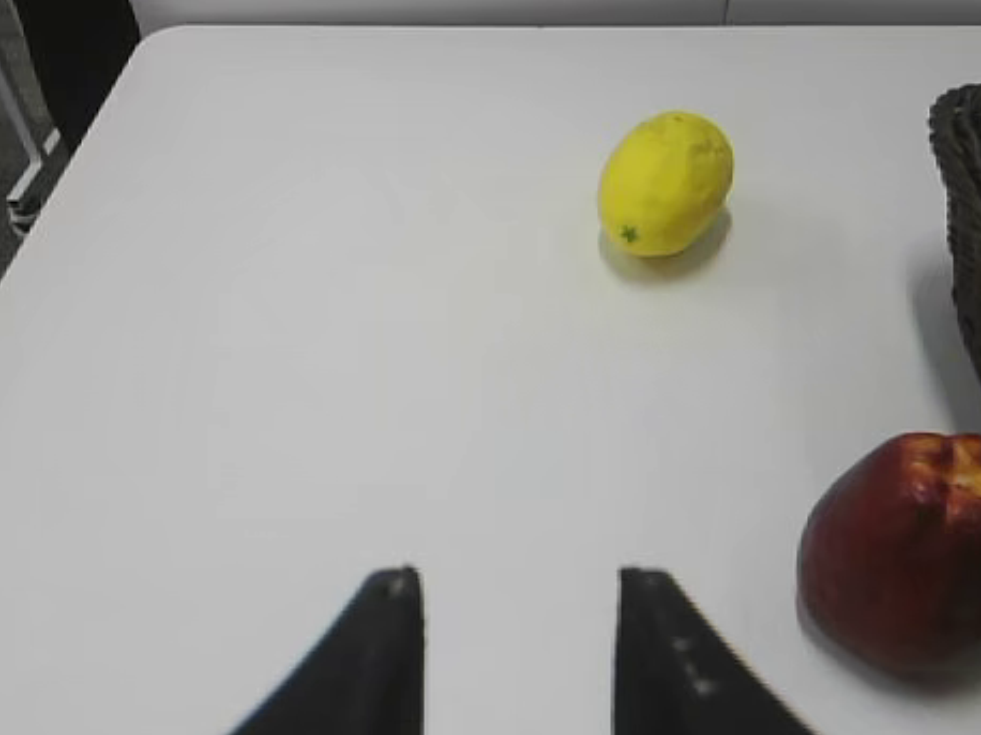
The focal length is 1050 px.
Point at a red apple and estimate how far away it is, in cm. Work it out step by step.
Location: (922, 551)
Opposite edges: (866, 457), (971, 651)
Size in the image = √((971 − 866)² + (651 − 457)²) = 221 px
Real size ≈ 6.6 cm
Depth = focal length × real size / size in the image = 1050 × 6.6 / 221 = 31.4 cm
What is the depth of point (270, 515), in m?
0.42
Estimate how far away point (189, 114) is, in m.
0.61
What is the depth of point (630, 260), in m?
0.51
